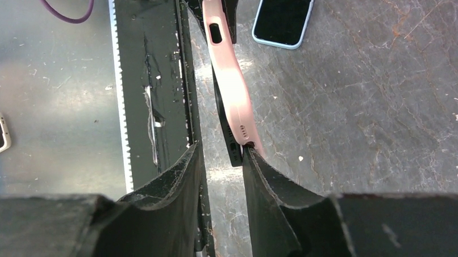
**Question:** Please report the left/right offset of the pink phone case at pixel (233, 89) from the gripper. Report lengths in metres.
**Answer:** 0.006 meters to the right

